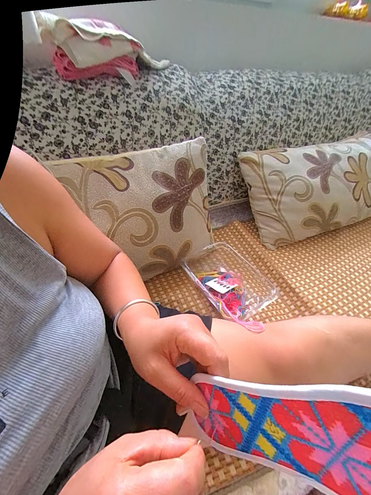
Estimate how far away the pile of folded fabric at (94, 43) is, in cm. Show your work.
Endpoints: (47, 41), (169, 61)
Real size ≈ 31.3 cm
Size in pixels = √((169 − 47)² + (61 − 41)²) = 124 px
Focal length ≈ 210 px
Depth = focal length × real size / size in pixels = 210 × 31.3 / 124 = 53.0 cm
